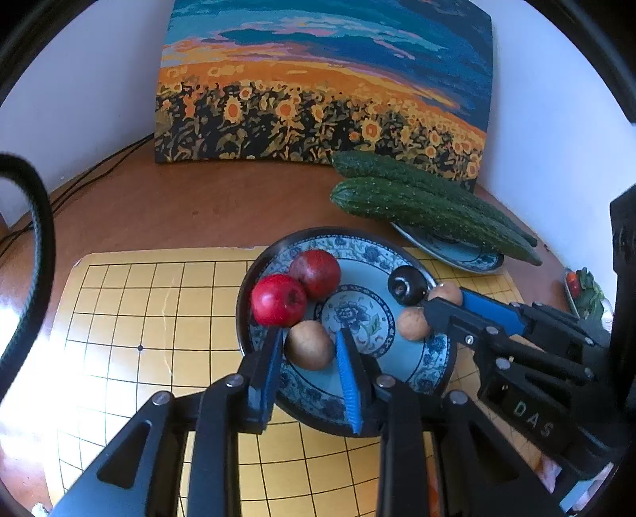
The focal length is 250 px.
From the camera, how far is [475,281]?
0.205 meters

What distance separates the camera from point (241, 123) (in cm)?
24.1

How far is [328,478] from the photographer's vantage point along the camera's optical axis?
95 millimetres

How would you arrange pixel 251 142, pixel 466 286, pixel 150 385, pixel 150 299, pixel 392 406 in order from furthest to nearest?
pixel 251 142, pixel 466 286, pixel 150 299, pixel 150 385, pixel 392 406

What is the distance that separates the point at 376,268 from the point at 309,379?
0.101 m

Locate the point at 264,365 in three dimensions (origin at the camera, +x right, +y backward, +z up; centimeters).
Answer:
(-1.7, -8.8, -3.6)

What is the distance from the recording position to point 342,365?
100mm

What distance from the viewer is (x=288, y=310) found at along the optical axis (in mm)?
123

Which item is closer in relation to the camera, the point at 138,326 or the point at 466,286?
the point at 138,326

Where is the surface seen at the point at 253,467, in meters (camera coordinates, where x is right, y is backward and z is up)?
(-0.028, -0.093, -0.102)

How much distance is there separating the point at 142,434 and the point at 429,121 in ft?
1.330

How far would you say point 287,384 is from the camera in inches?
4.68

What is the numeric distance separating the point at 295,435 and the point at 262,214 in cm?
17.9

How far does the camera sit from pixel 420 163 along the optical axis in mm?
299

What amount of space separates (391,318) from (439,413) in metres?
0.098

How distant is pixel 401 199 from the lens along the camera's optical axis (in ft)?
0.577

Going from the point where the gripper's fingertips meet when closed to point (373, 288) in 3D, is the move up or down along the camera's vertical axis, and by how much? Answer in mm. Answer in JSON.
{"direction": "up", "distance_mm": 22}

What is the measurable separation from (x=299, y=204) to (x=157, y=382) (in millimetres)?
195

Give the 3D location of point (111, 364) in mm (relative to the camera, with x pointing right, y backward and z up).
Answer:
(-122, -106, -58)

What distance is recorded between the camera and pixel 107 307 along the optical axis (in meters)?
0.127

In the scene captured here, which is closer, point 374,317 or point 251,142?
point 374,317

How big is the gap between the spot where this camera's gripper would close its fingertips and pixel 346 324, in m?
0.032

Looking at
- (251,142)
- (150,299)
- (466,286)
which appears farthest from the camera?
(251,142)

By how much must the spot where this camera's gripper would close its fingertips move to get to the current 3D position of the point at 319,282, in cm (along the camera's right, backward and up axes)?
(0.7, -0.6, 2.8)

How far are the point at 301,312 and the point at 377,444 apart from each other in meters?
0.091

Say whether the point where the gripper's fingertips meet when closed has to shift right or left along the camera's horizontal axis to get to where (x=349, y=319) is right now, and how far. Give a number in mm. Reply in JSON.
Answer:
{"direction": "right", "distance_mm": 28}

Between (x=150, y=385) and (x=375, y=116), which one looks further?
(x=375, y=116)
